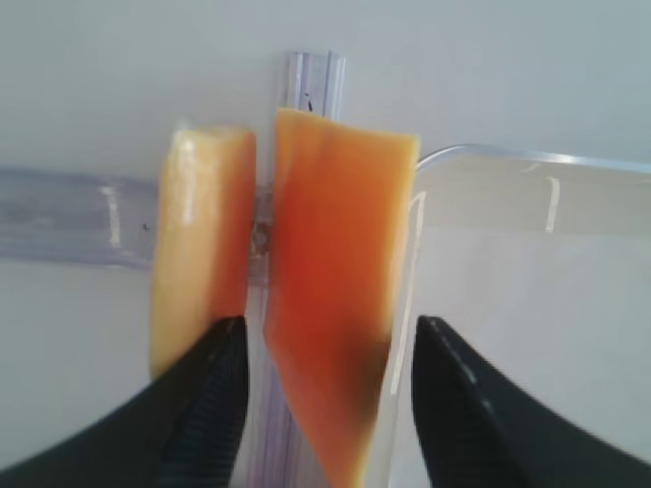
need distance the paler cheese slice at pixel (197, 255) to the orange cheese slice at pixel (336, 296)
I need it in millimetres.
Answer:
Close to 37mm.
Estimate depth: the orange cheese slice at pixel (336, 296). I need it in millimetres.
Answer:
About 119mm.
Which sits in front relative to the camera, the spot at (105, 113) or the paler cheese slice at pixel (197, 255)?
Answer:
Pretty sure it's the paler cheese slice at pixel (197, 255).
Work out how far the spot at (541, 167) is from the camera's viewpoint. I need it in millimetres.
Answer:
Roughly 190mm.
